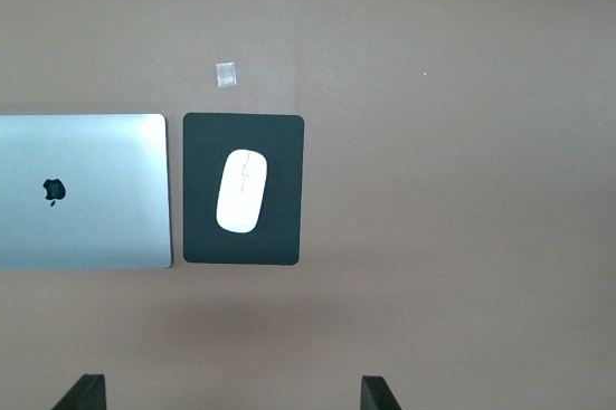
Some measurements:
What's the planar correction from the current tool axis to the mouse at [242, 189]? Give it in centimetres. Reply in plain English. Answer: The gripper should go 1.7 centimetres to the left and 7.0 centimetres up.
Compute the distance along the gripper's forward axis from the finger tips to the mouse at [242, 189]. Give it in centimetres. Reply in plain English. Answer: The mouse at [242, 189] is 43.3 centimetres ahead.
